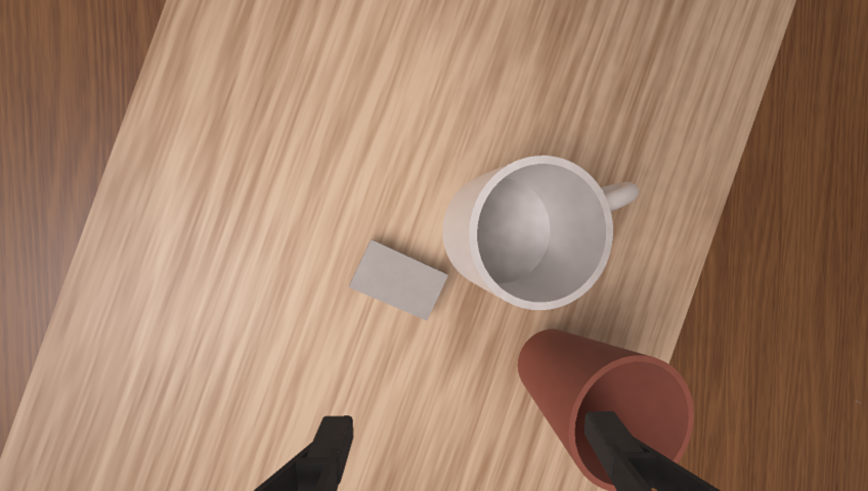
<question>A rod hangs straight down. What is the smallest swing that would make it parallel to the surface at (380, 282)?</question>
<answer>90 deg</answer>
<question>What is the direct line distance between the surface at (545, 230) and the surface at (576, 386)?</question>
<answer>10.4 centimetres</answer>
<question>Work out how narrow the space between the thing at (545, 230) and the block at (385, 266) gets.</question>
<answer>0.8 centimetres</answer>
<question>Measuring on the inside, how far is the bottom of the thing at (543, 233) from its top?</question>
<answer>5.9 centimetres</answer>
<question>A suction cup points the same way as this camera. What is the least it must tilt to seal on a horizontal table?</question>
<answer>11 deg</answer>
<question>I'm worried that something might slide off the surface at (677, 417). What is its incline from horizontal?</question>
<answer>83 deg</answer>
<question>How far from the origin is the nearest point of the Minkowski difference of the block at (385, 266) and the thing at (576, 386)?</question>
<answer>6.9 centimetres</answer>
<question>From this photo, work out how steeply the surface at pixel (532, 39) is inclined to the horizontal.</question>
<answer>0 deg</answer>
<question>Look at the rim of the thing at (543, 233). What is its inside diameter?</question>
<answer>6.8 centimetres</answer>
